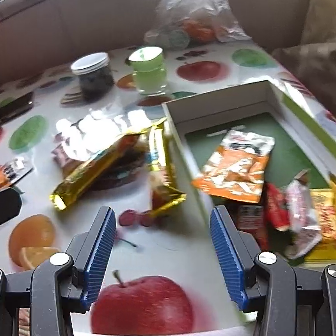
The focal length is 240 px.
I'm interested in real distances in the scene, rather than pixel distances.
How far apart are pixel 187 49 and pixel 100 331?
52.6cm

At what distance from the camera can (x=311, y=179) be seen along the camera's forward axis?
21.2 centimetres

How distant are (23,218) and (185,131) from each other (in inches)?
8.78

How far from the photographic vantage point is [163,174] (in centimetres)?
22.4

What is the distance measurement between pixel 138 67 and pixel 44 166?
202 millimetres

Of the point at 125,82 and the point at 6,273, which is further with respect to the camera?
the point at 125,82

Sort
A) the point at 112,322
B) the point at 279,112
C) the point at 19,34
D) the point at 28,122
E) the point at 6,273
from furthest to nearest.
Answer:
1. the point at 19,34
2. the point at 28,122
3. the point at 279,112
4. the point at 6,273
5. the point at 112,322

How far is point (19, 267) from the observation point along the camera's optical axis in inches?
7.83

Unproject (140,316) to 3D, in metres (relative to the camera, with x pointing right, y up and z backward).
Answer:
(-0.021, -0.117, -0.162)

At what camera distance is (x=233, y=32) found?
0.421m

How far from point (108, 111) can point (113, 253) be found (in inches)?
9.08

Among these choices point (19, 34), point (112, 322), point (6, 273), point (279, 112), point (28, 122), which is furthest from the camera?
point (19, 34)

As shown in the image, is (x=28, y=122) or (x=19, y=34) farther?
(x=19, y=34)

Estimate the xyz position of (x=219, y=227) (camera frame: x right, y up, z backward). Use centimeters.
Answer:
(2.3, -2.7, -10.3)

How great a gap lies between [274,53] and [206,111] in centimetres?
47.9

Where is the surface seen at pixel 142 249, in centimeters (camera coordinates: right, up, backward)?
(-2.2, -7.2, -20.2)

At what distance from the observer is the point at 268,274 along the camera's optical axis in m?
0.072

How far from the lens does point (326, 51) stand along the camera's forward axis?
1.501ft

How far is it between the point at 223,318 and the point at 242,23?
0.686 metres

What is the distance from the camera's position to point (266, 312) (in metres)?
0.055

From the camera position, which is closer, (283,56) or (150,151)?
(150,151)

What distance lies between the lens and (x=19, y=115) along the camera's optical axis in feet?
1.364

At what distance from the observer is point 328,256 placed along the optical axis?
147 mm
